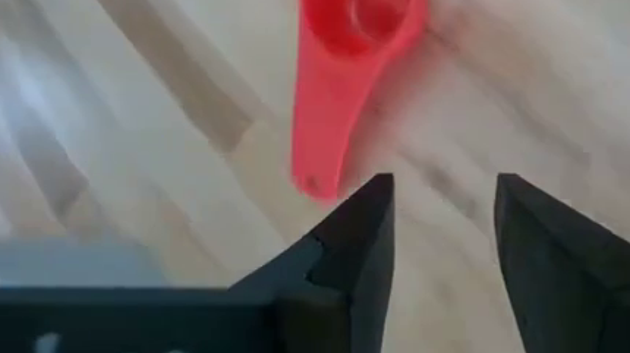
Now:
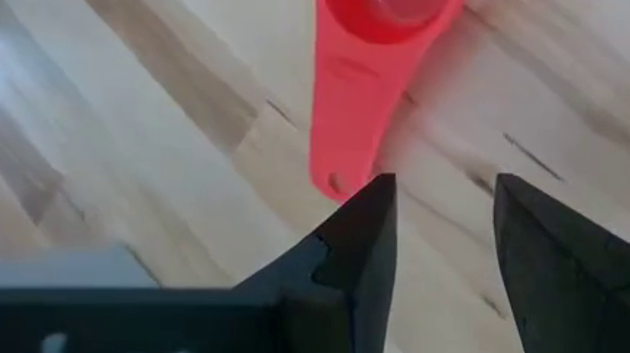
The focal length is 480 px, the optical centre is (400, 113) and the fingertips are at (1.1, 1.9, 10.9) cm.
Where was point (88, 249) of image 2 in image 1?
[103, 242]
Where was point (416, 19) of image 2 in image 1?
[383, 39]
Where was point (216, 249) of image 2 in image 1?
[211, 245]
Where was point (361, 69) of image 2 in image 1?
[334, 82]
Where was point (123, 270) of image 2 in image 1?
[133, 263]
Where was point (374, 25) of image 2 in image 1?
[350, 45]
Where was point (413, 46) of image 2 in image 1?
[377, 60]
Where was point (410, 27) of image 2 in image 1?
[378, 45]
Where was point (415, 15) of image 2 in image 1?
[382, 35]
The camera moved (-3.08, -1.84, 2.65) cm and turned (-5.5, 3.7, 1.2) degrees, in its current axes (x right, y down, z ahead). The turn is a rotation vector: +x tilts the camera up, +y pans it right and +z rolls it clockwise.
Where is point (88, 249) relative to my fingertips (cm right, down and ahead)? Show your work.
Match in image 1: (103, 242)
Lens distortion: small
Without the rotation = (103, 242) rotated by (5.5, -3.7, -1.2) degrees = (68, 205)
Parallax in y = 205 - 249 = -44 px
Pixels from centre = 205 - 113 = 92 px
Depth = (focal length · move down - pixels from centre · move ahead) / parallax = (480 · (-1.84) - 92 · 2.65) / (-44) = (-883.2 - 243.8) / (-44) = -1127 / (-44) = 25.6 cm
Right of the camera ≈ -16.9 cm
Down from the camera ≈ 7.4 cm
Offset = (right, down, depth) - fingertips = (-16.9, 7.4, 25.6) - (1.1, 1.9, 10.9) = (-18.0, 5.5, 14.7) cm
Between the fingers? no
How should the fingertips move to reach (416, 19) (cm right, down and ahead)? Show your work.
Match in image 1: (383, 39)
Lens distortion: small
Without the rotation = (383, 39) rotated by (5.5, -3.7, -1.2) degrees = (349, -9)
Parallax in x = 349 - 416 = -67 px
Pixels from centre = 349 - 400 = -51 px
Depth = (focal length · move right - pixels from centre · move ahead) / parallax = (480 · (-3.08) - (-51) · 2.65) / (-67) = (-1478.4 - (-135.15)) / (-67) = -1343.25 / (-67) = 20.0 cm
Right of the camera = (x - centre x) · depth / focal length = (416 - 400) · 20.0 / 480 = 0.7 cm
Down from the camera = (y - centre y) · depth / focal length = (19 - 113) · 20.0 / 480 = -3.9 cm
Offset = (right, down, depth) - fingertips = (0.7, -3.9, 20.0) - (1.1, 1.9, 10.9) = (-0.4, -5.8, 9.1) cm
Between the fingers? no
